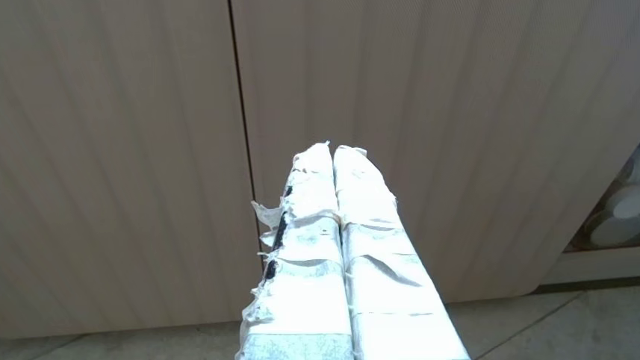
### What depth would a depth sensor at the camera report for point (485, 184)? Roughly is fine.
About 57 centimeters from the camera.

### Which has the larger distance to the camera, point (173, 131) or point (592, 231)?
Point (592, 231) is deeper.

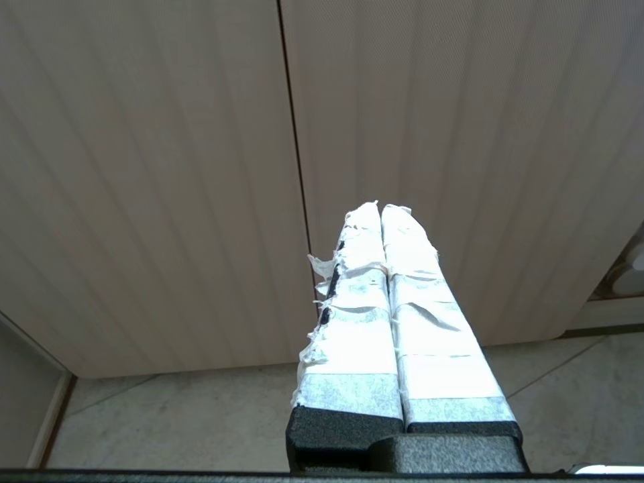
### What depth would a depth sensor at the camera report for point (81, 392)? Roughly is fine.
About 82 centimeters from the camera.

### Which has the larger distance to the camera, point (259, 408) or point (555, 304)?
Point (259, 408) is deeper.

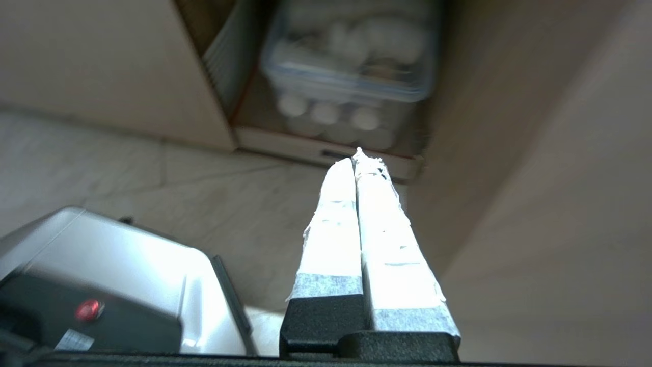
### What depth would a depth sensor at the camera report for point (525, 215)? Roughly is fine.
About 29 centimeters from the camera.

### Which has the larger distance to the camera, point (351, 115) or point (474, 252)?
Point (351, 115) is deeper.

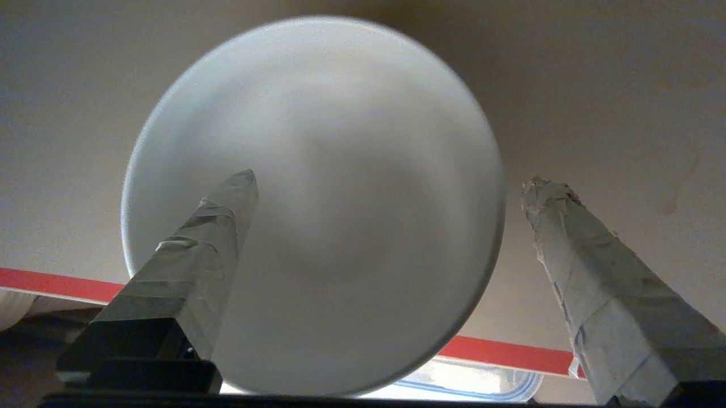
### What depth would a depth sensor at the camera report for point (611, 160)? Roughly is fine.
About 16 centimeters from the camera.

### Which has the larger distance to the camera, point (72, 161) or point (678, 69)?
Point (72, 161) is deeper.

